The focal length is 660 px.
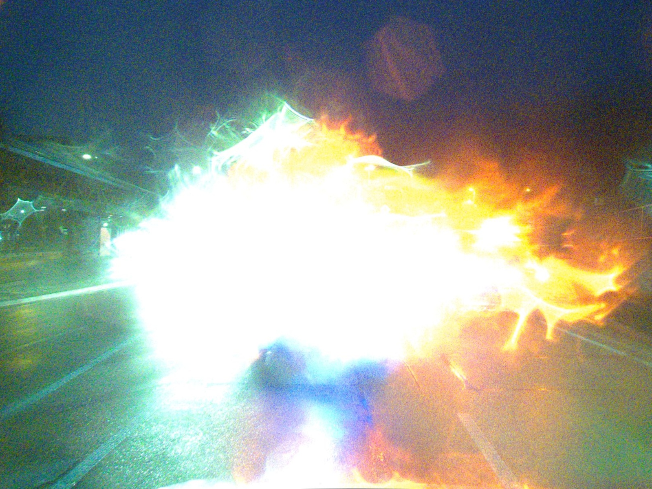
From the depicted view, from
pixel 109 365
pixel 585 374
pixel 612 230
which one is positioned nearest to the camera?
pixel 585 374

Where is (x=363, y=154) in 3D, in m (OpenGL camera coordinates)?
(2.98, 6.81, -52.05)

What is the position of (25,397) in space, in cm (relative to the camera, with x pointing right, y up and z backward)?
(-298, -144, -667)

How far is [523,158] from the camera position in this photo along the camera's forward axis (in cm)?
4021

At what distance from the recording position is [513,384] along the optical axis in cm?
711

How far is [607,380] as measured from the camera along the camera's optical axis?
731 centimetres

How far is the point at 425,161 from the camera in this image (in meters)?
51.8

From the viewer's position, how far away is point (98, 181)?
3532 cm

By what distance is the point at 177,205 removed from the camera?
214 feet

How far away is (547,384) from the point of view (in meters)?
7.08

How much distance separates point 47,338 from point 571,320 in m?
9.59

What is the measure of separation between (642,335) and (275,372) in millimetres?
6108

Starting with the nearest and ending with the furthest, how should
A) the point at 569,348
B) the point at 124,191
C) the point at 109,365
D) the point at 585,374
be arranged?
the point at 585,374
the point at 109,365
the point at 569,348
the point at 124,191

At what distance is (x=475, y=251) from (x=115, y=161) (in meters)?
38.1

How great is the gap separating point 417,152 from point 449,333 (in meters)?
41.7

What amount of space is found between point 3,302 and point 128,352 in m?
8.09

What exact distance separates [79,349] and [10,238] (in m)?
55.2

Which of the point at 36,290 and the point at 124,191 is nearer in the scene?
the point at 36,290

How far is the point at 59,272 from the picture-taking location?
885 inches

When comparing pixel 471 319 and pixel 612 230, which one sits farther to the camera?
pixel 612 230

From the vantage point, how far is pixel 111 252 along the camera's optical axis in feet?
111

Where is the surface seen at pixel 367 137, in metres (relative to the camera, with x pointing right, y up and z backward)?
(3.32, 8.09, -51.93)

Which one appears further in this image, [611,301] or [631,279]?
[631,279]
